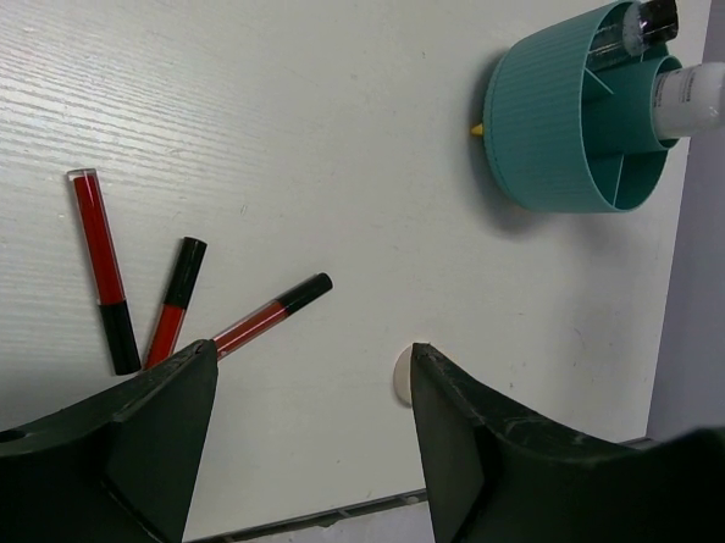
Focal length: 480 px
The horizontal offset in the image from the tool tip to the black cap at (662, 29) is 23 cm to the right.
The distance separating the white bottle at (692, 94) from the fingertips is 31 cm.
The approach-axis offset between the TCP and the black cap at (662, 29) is 27 cm.
